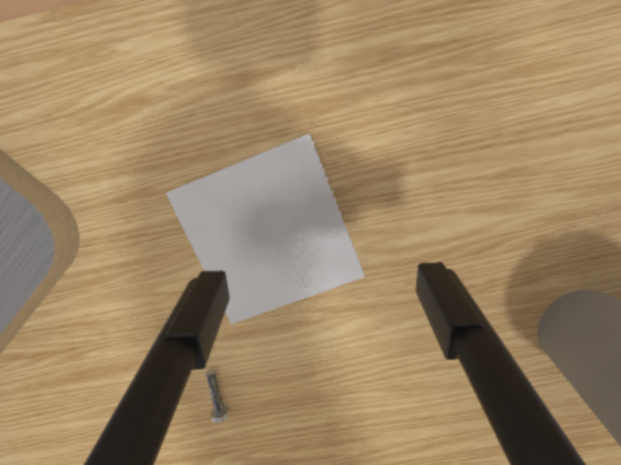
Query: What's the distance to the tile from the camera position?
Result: Approximately 7.9 inches
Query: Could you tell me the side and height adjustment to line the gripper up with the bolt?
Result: Left: 2.5 inches; down: 5.1 inches
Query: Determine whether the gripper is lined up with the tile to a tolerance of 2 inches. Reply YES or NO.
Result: YES
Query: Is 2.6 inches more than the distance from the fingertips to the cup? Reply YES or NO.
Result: NO
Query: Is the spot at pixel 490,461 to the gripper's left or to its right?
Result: Right
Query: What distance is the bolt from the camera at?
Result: Approximately 9.0 inches
